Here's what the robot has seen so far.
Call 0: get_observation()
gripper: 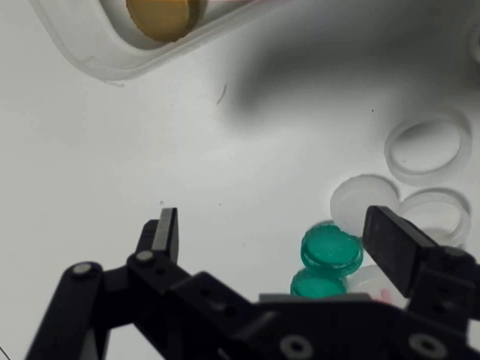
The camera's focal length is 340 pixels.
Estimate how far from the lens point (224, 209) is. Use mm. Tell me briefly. Looks like 247 millimetres.
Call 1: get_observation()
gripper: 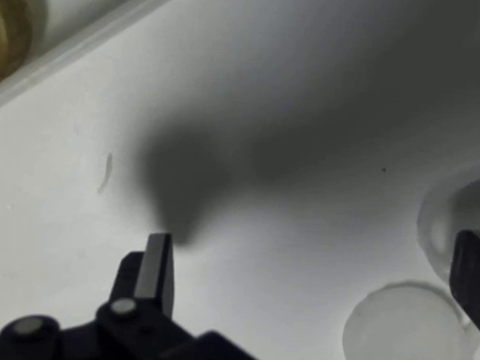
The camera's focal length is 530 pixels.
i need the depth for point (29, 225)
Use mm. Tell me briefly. Depth: 169 millimetres.
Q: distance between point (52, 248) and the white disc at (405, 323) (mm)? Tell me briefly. Approximately 120 millimetres.
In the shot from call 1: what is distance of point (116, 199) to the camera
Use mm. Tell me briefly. Estimated at 165 millimetres.
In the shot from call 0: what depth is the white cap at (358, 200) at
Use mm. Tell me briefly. Roughly 224 millimetres from the viewpoint.
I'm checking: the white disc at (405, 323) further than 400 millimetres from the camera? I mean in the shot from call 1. No.
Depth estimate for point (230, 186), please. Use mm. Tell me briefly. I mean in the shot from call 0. Roughly 237 millimetres from the viewpoint.
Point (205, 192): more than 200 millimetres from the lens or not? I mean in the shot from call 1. No.
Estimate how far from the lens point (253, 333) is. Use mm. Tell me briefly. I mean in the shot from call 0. Roughly 74 millimetres.
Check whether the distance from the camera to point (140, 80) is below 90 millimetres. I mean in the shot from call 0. No.
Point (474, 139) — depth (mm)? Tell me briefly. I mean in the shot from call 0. It's roughly 199 millimetres from the lens.
